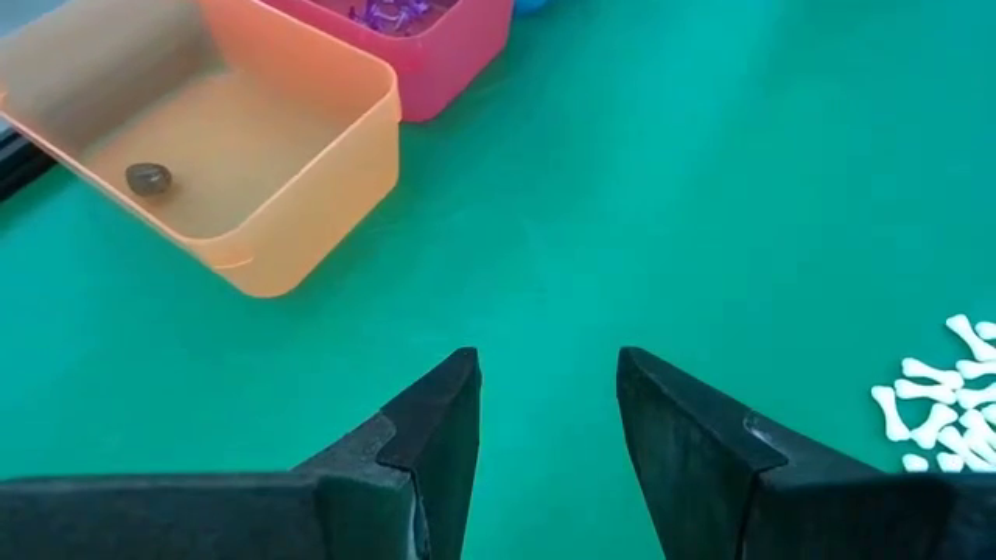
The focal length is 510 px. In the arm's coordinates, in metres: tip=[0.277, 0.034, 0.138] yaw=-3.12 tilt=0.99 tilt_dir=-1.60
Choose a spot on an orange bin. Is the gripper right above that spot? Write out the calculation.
Orange bin: pixel (265, 156)
Going straight down, the gripper lands at: (504, 508)
Gap right in the image ≈ -0.146 m
Gap up in the image ≈ 0.193 m
Image right, in the arm's axes = (cos(yaw), sin(yaw)) = (cos(-3.12), sin(-3.12)) = (-1.000, -0.022)
Image up, in the arm's axes = (-sin(yaw), cos(yaw)) = (0.022, -1.000)
Move = gap right * image right + gap up * image up = -0.146 * (-1.000, -0.022) + 0.193 * (0.022, -1.000) = (0.150, -0.190) m
Goal = tip + move = (0.277, 0.034) + (0.150, -0.190) = (0.427, -0.156) m
Length of the move = sqrt(0.150^2 + (-0.190)^2) = 0.242 m
Lined up (within 0.02 m)? 0.242 >= 0.02, so no
